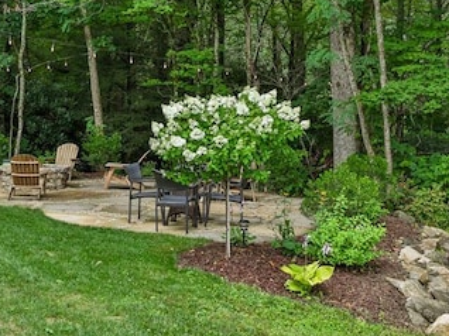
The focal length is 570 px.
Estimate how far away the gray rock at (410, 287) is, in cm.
498.8
